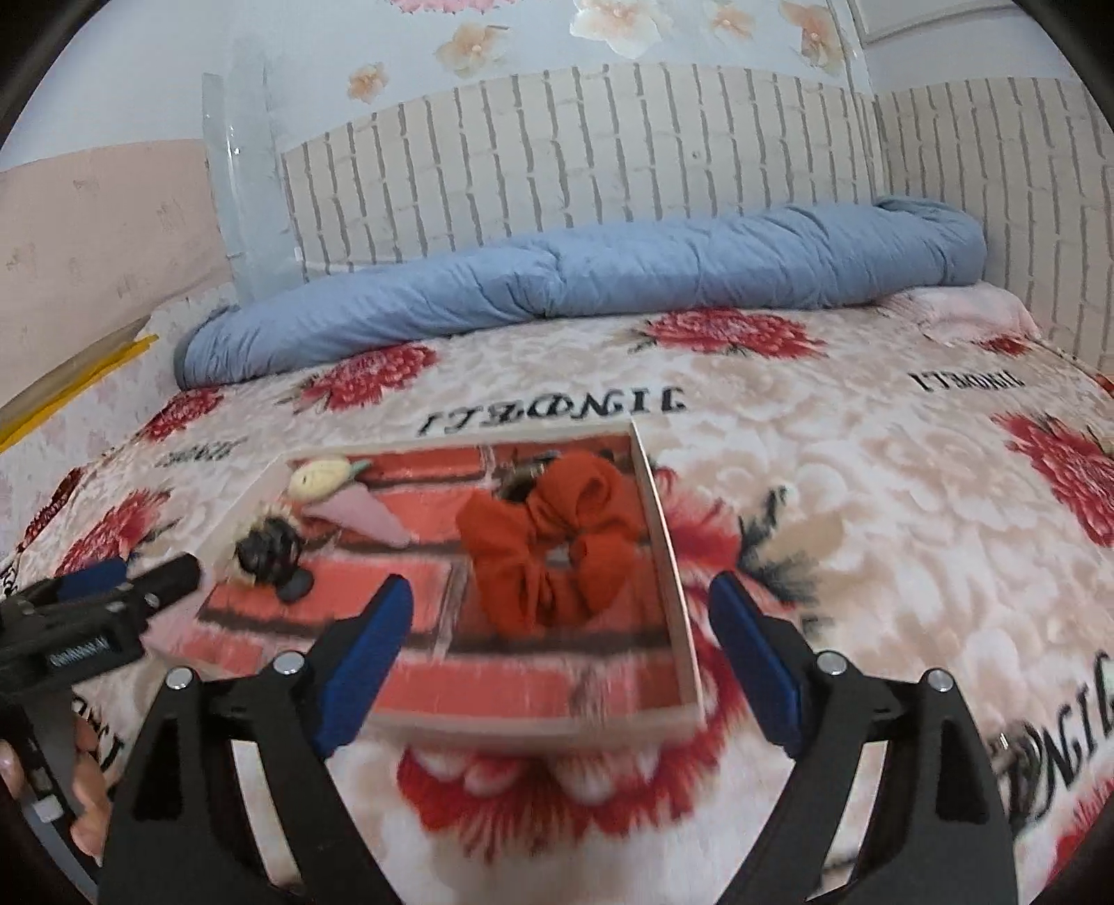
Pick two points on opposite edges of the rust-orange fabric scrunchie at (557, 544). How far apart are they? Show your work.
Physical size: about 8.0 cm
Edge pixels: (536, 475), (582, 625)
Apparent size = sqrt((582 - 536)^2 + (625 - 475)^2) = 157 px
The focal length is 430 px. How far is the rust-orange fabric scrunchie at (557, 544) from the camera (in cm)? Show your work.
Distance = focal length * physical size / apparent size = 430 * 8.0 / 157 = 21.9 cm
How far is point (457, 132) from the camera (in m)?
0.869
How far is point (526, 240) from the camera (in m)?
0.785
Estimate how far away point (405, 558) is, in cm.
26.2
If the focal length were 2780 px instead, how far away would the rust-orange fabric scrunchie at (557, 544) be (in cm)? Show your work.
Distance = focal length * physical size / apparent size = 2780 * 8.0 / 157 = 141.7 cm
